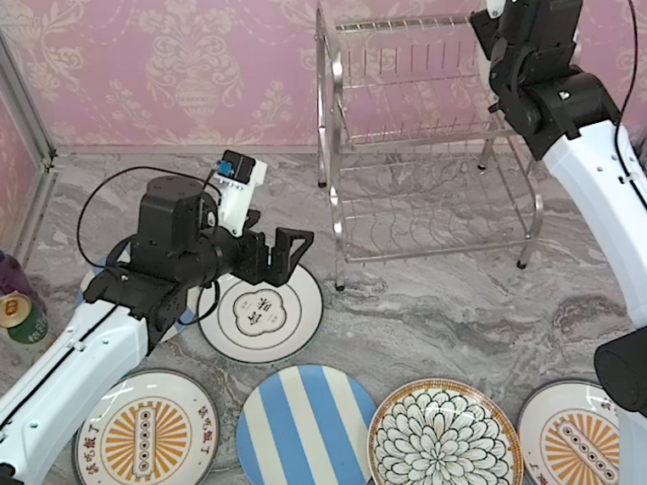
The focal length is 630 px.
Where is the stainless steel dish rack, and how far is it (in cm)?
(404, 169), 120.8 cm
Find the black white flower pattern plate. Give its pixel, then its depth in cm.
(446, 455), 86.0 cm
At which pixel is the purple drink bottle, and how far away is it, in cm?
(1, 273), 89.5 cm
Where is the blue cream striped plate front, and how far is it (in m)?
(306, 437), 0.881 m
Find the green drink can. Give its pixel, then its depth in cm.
(24, 320), 88.1 cm
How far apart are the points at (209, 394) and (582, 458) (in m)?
0.523
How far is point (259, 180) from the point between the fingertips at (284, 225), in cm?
10.8
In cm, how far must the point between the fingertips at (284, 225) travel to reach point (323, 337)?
24.6
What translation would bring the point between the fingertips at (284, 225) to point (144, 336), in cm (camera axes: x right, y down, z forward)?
-11.9, 9.6, -23.6
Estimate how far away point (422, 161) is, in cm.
122.5
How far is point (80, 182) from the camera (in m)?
1.194
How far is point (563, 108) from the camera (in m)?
0.580
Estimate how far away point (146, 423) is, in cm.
89.0
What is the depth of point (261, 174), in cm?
73.1
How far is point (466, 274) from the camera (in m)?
1.058
